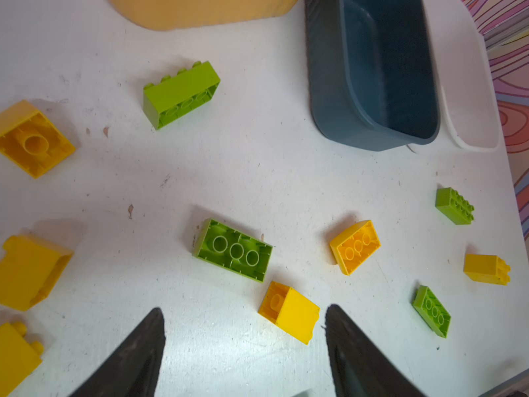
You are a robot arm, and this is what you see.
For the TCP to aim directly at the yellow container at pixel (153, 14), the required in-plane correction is 7 cm to the left and 13 cm up.
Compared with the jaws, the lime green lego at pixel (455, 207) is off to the right.
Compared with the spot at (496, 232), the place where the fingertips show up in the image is lower.
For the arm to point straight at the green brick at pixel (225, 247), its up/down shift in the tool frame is 3 cm down.
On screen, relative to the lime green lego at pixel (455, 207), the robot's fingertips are lower.
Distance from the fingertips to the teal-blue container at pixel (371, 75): 38 cm.
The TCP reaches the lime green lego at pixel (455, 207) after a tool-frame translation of 34 cm to the right, 9 cm down and 24 cm forward.
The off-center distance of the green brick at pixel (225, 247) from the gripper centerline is 1 cm to the left.
